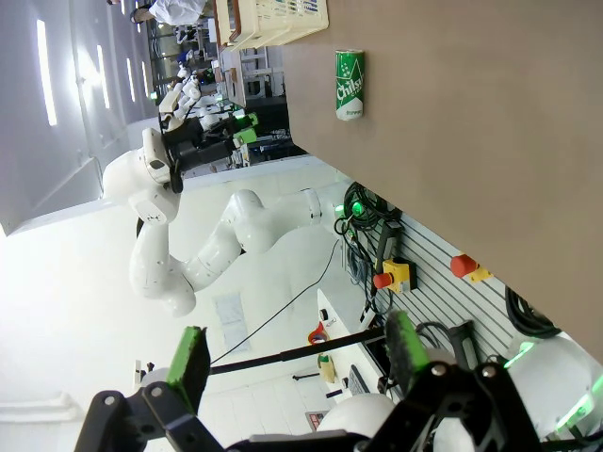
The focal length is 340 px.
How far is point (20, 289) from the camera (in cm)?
169.6
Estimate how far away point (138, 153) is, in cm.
60.2
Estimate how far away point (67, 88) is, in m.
2.77
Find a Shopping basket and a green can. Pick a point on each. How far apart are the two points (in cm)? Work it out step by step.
Shopping basket: pixel (274, 19), depth ≈ 60.8 cm
Green can: pixel (349, 85), depth ≈ 57.8 cm
Offset across the image ≈ 22.4 cm
Depth offset = 60.8 − 57.8 = 3.0 cm
Distance = √(offset across the image² + depth offset²) = √(22.4² + 3.0²) = 22.6 cm
